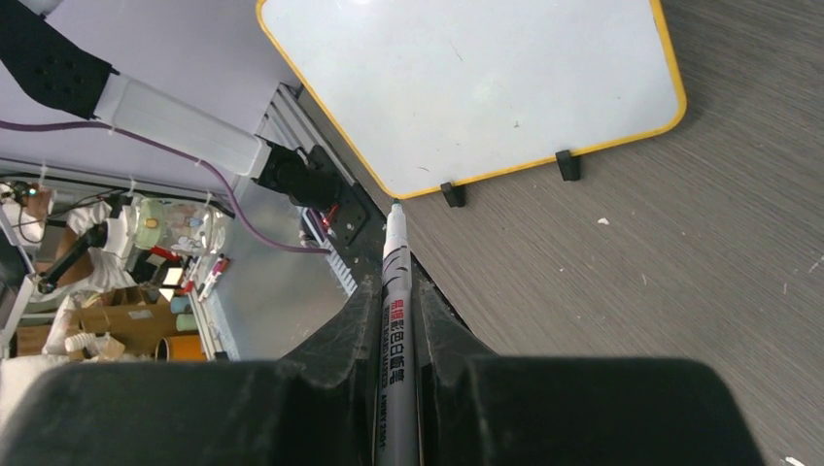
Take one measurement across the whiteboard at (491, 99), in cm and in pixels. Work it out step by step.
True size ≈ 37.0 cm
Edge pixels: (316, 99), (685, 99)
Size in pixels = 685 − 316 = 369 px
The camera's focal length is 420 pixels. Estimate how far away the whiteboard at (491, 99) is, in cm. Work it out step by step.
Depth = focal length × true size ÷ size in pixels = 420 × 37.0 ÷ 369 = 42.1 cm
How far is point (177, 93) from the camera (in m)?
0.763
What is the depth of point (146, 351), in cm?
270.5
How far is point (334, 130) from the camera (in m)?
0.712
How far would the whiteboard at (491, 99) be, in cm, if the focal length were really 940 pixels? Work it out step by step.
Depth = focal length × true size ÷ size in pixels = 940 × 37.0 ÷ 369 = 94.3 cm
